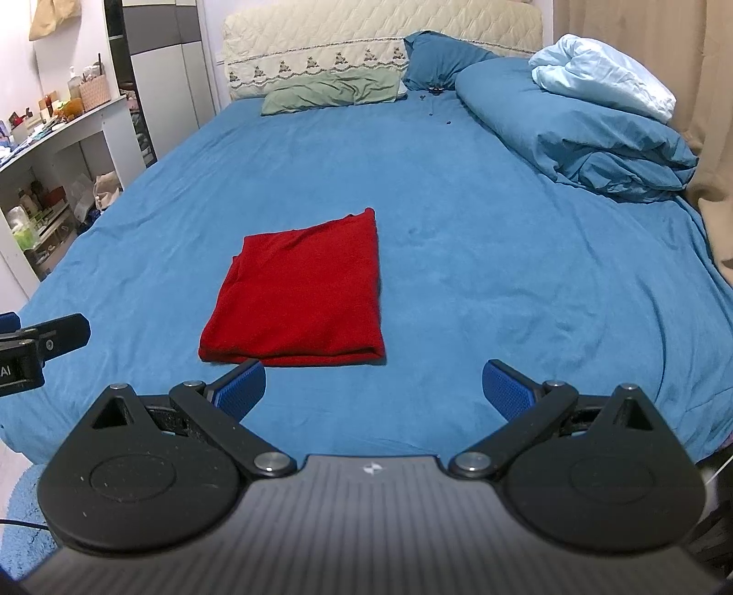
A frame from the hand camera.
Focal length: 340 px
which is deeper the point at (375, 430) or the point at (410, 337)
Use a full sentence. Between the point at (410, 337) and the point at (375, 430), the one that lies farther from the camera is the point at (410, 337).
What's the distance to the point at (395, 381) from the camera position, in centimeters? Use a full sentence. In camera coordinates, the point at (395, 381) has a depth of 35.3 cm.
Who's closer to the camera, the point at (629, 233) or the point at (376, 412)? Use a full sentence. Between the point at (629, 233) and the point at (376, 412), the one that comes first in depth is the point at (376, 412).
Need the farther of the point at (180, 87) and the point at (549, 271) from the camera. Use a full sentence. Of the point at (180, 87) and the point at (549, 271), the more distant from the viewpoint is the point at (180, 87).
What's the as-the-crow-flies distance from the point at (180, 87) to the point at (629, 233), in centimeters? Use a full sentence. The direct distance between the point at (180, 87) and the point at (629, 233) works out to 190.7 cm.
